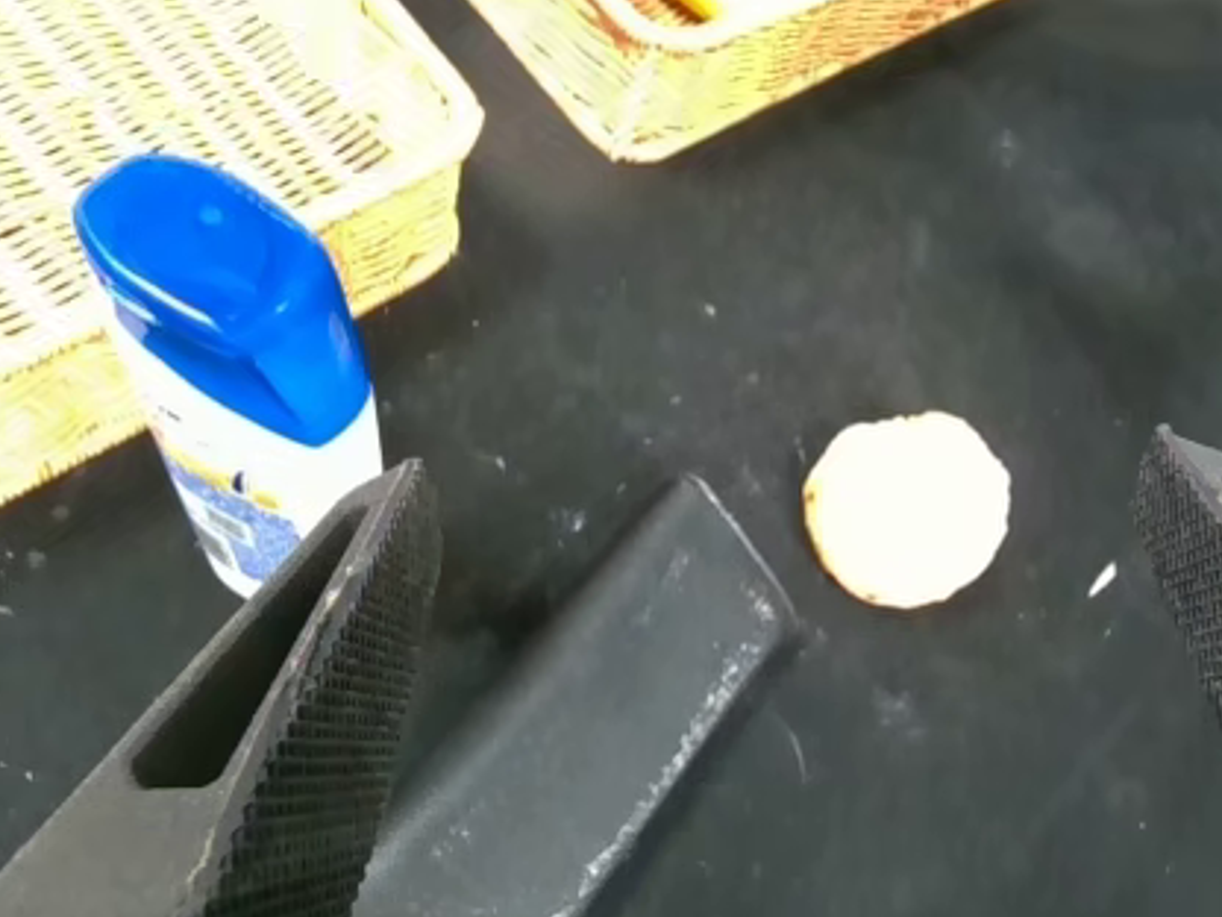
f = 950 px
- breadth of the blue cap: 0.035 m
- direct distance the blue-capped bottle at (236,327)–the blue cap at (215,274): 0.010 m
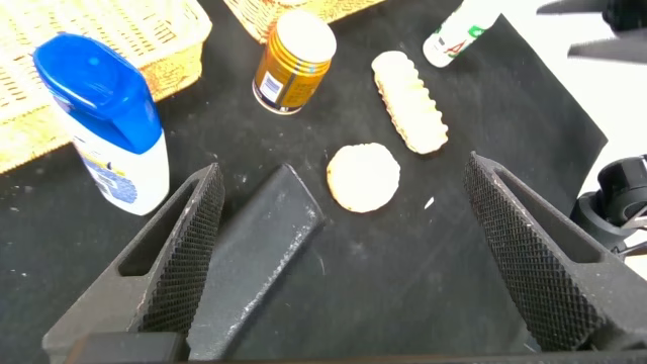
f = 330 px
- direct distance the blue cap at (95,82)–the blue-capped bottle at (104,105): 0.011 m
